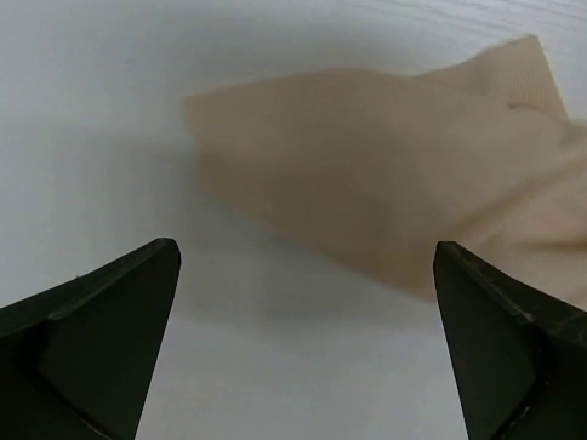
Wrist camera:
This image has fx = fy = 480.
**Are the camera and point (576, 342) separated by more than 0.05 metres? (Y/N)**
Y.

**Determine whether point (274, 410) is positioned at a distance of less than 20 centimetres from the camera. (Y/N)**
N.

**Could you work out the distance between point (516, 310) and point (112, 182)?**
18.1 centimetres.

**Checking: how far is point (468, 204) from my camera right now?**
19.8 centimetres.

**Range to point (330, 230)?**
21.1 centimetres.

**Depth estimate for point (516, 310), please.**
8.7 centimetres.

